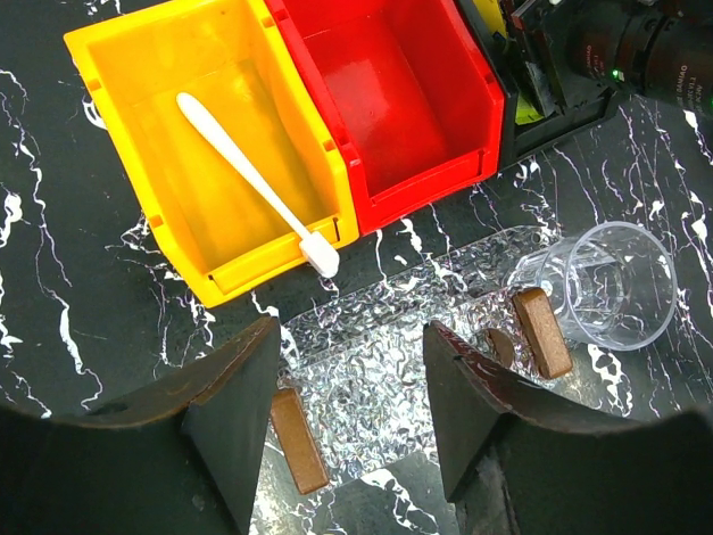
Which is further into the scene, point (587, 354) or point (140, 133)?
Point (587, 354)
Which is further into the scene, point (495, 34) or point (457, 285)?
Point (457, 285)
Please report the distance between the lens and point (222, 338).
331 mm
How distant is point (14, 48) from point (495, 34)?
352 mm
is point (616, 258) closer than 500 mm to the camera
Yes
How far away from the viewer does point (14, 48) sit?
328 mm
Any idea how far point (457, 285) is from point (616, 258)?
119 mm
